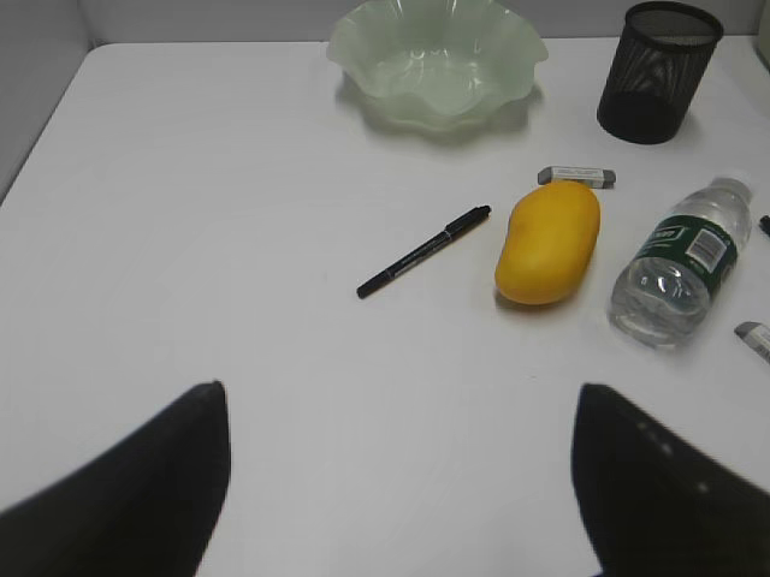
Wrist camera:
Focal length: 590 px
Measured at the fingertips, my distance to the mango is 32 centimetres.
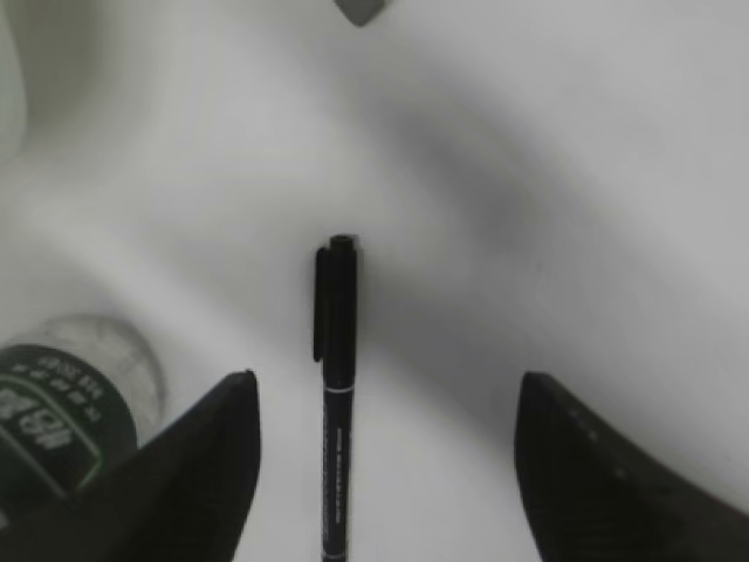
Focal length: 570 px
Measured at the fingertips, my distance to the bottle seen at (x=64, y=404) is 9 centimetres.
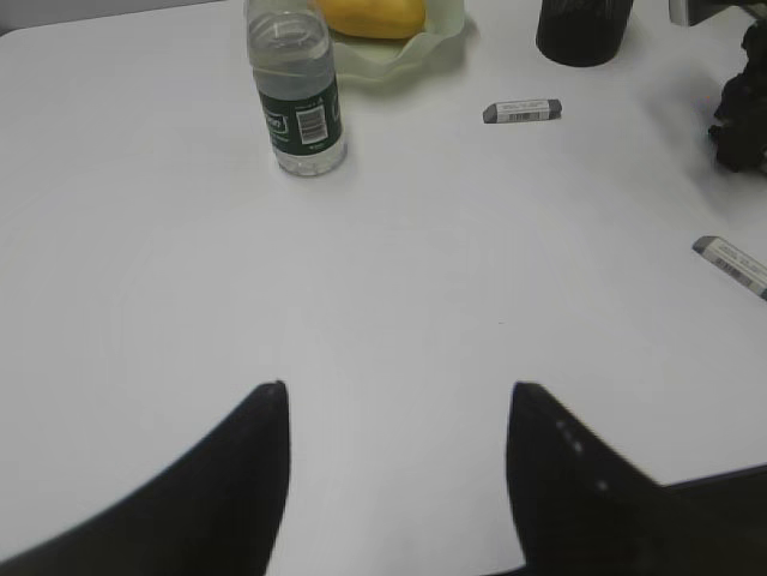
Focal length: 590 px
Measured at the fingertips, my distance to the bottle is 34 centimetres.
